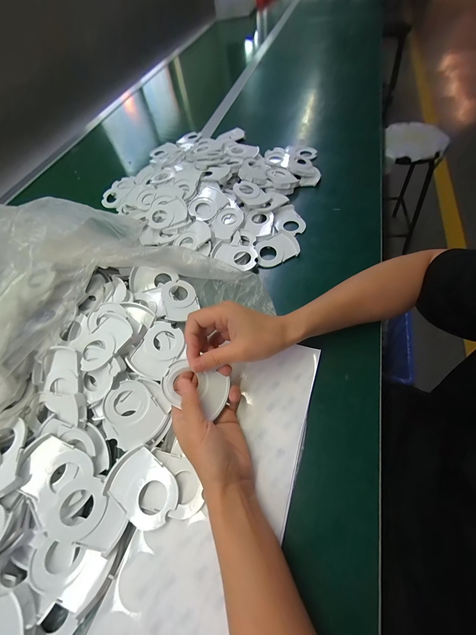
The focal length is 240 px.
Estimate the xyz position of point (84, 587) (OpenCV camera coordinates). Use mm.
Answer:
(-142, 249, 224)

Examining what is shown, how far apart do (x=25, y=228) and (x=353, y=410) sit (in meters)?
0.46

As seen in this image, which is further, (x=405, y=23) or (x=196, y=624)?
(x=405, y=23)

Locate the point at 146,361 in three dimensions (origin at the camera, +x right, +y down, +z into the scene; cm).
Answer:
(-12.3, 5.9, 32.5)

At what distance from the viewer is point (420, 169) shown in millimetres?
1114

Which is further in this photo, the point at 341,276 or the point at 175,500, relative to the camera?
the point at 341,276

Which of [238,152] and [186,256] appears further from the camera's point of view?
[238,152]

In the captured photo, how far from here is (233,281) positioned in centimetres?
38.2

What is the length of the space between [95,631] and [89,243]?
418mm

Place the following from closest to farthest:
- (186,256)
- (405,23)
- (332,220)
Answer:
1. (186,256)
2. (332,220)
3. (405,23)

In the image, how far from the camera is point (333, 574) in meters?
0.23

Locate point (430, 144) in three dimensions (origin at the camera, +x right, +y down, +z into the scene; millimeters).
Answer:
(812, -730, 1024)

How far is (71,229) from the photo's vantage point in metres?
0.33

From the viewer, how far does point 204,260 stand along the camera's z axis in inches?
15.04

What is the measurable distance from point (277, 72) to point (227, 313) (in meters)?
1.15

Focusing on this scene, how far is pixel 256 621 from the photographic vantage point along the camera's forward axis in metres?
0.18

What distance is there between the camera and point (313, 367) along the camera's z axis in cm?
31.3

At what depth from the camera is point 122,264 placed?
0.37 meters

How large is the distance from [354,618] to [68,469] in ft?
1.02

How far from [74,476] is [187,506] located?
0.421 ft

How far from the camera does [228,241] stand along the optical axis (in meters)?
0.43

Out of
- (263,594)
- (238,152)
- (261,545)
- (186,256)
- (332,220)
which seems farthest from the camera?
(238,152)

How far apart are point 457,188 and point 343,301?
159.0cm
